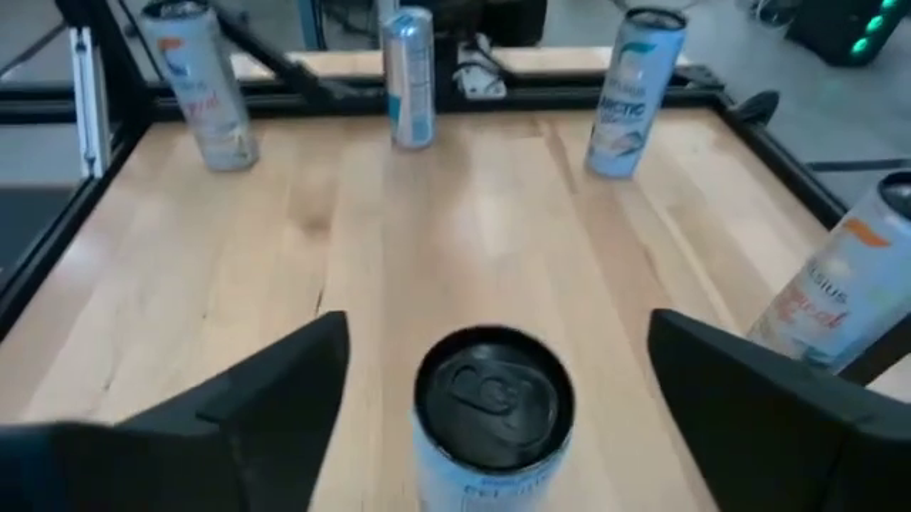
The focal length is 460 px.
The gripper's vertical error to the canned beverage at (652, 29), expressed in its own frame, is 0.097 m up.
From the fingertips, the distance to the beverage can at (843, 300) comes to 0.264 m.
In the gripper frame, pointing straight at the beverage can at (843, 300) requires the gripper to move down.
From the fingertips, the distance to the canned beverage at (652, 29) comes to 0.388 m.
